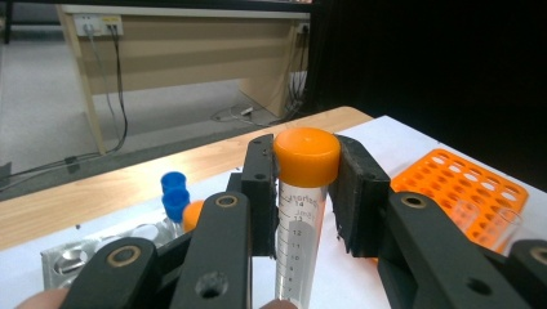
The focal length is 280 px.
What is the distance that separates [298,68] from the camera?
1.906 meters

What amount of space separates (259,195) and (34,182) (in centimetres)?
163.2

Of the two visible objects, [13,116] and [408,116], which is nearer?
[408,116]

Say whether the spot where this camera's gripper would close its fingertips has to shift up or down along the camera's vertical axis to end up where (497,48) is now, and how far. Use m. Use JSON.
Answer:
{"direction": "up", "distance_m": 0.357}

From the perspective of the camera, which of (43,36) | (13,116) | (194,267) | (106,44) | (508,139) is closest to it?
(194,267)

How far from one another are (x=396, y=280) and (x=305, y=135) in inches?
2.11

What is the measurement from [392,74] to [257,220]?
1364 millimetres

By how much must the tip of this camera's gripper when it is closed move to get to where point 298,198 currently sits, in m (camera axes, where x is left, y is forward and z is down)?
(0.001, -0.015, 0.013)

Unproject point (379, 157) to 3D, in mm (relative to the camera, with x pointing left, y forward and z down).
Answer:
(-182, 477, 5)

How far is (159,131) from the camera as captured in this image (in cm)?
172.9

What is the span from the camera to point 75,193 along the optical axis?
0.355 metres

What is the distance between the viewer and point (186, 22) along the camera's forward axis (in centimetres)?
137.9

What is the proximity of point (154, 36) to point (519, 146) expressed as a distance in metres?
1.541

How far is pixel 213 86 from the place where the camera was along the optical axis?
2423 mm

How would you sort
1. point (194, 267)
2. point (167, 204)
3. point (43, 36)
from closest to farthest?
point (194, 267) < point (167, 204) < point (43, 36)

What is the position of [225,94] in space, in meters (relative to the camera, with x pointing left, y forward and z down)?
(0.396, 2.312, -0.496)

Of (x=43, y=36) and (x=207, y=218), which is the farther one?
(x=43, y=36)

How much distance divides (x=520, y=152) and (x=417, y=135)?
654 mm

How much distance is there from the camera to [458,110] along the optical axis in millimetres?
1066

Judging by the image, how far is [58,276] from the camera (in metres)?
0.175

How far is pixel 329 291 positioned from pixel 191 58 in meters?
1.470

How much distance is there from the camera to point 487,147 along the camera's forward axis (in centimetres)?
101.0

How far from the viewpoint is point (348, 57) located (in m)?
1.422

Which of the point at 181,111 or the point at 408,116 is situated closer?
the point at 408,116

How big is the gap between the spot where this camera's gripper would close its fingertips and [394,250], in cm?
5.0

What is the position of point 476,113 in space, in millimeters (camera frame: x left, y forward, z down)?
(-745, 1016, -149)

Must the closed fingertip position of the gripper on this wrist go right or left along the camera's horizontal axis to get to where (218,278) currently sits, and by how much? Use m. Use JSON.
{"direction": "left", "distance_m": 0.020}
